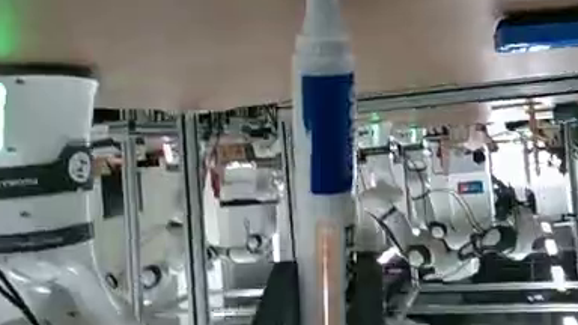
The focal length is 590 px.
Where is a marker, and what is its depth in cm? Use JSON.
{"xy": [322, 71], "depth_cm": 12.8}
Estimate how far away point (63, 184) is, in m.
0.675
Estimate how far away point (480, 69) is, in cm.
102.2
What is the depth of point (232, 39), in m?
0.598
